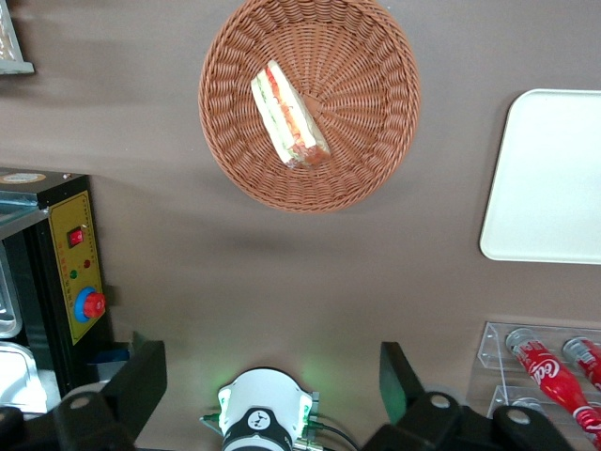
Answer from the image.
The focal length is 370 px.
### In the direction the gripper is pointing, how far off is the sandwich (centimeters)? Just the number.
31.3

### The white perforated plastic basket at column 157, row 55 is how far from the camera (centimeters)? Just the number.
white perforated plastic basket not found

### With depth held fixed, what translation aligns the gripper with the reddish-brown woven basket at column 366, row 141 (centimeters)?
right 10.9 and up 11.9

